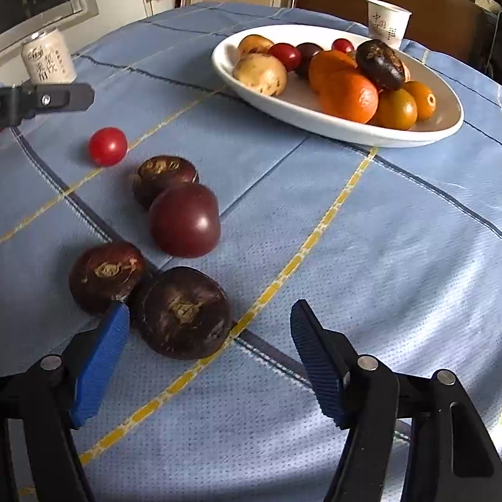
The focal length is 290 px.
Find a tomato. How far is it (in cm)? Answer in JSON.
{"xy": [107, 145], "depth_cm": 19.7}
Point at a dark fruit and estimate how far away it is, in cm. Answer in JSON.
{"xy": [181, 314], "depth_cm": 11.8}
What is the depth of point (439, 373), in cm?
6.2
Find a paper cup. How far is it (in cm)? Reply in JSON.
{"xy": [387, 21], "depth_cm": 29.0}
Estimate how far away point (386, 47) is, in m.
0.157
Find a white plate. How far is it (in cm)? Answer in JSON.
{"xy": [297, 115], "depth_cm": 17.9}
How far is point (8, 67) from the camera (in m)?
0.870
